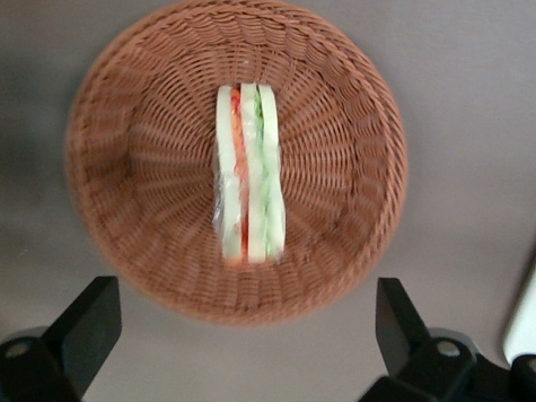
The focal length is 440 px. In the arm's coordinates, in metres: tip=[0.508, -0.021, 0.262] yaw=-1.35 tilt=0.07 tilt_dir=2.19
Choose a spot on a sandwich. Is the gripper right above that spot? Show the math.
Sandwich: at (248, 174)
Going straight down, the gripper lands at: (281, 166)
Error right in the image ~ -0.023 m
Error up in the image ~ -0.003 m
Image right, in the arm's axes = (cos(yaw), sin(yaw)) = (cos(-1.35), sin(-1.35)) = (0.219, -0.976)
Image up, in the arm's axes = (-sin(yaw), cos(yaw)) = (0.976, 0.219)
Move = error right * image right + error up * image up = -0.023 * (0.219, -0.976) + (-0.003) * (0.976, 0.219) = (-0.008, 0.022) m
Target = tip + move = (0.508, -0.021) + (-0.008, 0.022) = (0.500, 0.001) m
Length of the move = sqrt((-0.008)**2 + 0.022**2) = 0.023 m
Lined up (within 0.02 m)? 0.023 >= 0.02, so no
